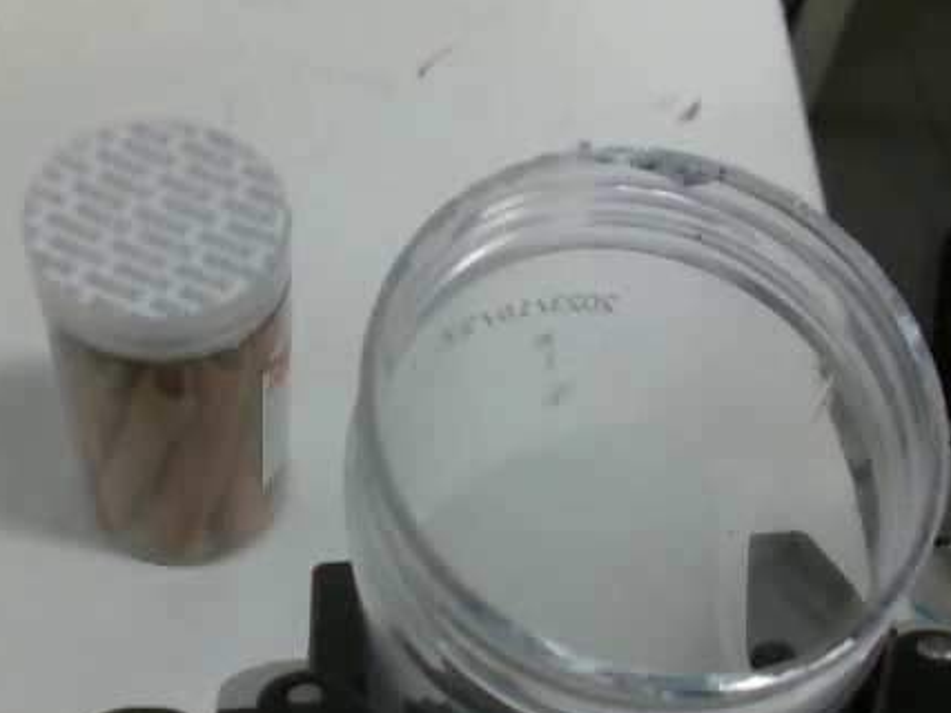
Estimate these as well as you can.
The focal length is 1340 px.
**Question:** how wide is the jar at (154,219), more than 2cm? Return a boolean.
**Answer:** true

